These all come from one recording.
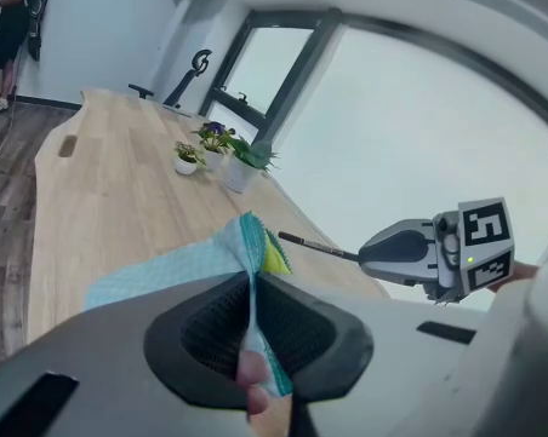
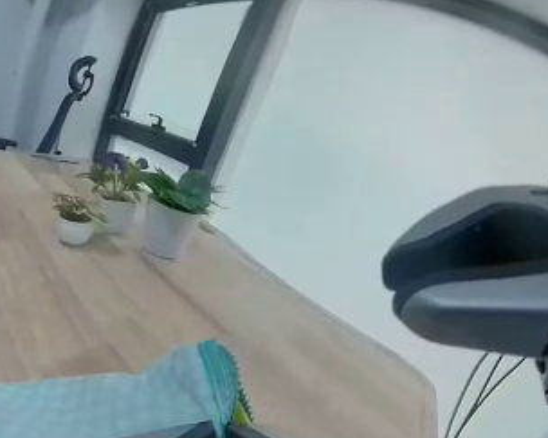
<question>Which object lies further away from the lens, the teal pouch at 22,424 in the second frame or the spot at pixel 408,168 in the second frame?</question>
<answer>the spot at pixel 408,168 in the second frame</answer>
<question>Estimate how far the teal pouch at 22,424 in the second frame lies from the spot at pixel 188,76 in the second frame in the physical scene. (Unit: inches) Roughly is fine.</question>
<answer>Straight line: 60 in.</answer>
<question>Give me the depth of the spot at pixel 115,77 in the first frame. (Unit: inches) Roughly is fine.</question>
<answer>I'd estimate 51 in.</answer>
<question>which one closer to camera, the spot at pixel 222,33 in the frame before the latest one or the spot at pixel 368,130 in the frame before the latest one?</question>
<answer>The spot at pixel 368,130 in the frame before the latest one, it seems.</answer>
